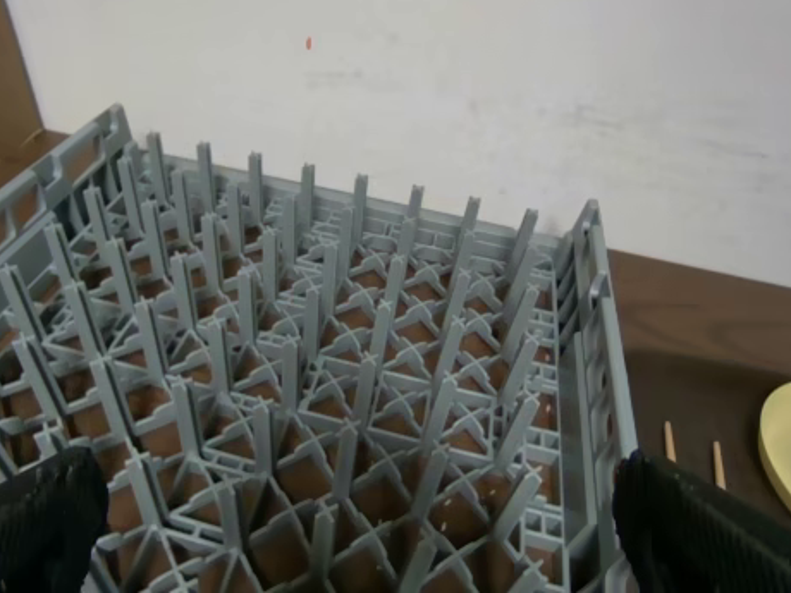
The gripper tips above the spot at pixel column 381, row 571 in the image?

Yes.

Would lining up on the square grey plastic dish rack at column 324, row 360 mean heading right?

No

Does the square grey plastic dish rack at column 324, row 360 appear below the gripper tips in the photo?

No.

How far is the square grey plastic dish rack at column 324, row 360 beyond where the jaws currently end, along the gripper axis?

30.9 centimetres from the fingertips.

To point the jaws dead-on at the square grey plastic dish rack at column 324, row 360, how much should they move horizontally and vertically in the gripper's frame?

Move 2.4 centimetres to the left and 18.1 centimetres down.

